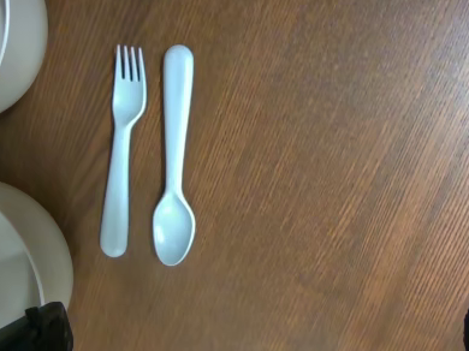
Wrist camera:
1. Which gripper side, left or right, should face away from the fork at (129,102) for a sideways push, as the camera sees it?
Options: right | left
right
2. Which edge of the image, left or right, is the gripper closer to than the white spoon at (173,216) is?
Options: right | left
right
